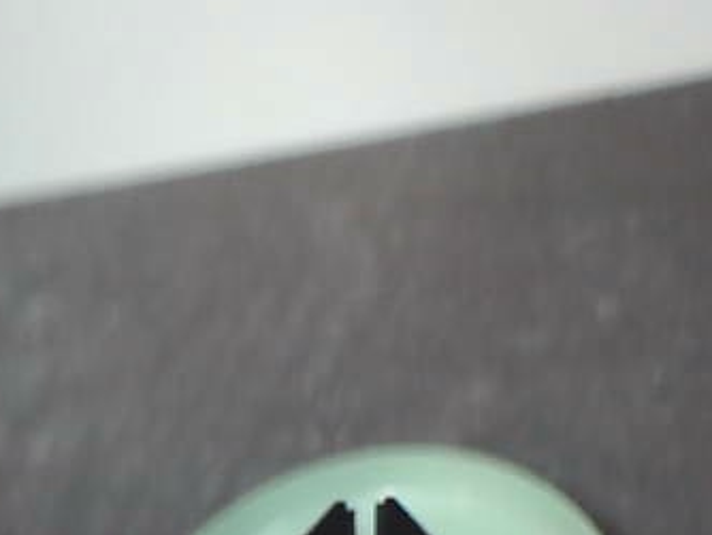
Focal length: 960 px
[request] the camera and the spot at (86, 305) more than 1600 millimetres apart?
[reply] No
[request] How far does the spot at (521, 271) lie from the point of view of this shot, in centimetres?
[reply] 57.2 centimetres
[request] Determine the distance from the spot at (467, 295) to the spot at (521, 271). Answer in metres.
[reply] 0.036 metres
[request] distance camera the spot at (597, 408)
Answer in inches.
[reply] 17.9 inches
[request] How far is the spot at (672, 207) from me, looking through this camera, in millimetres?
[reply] 582 millimetres
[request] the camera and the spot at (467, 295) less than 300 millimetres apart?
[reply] No
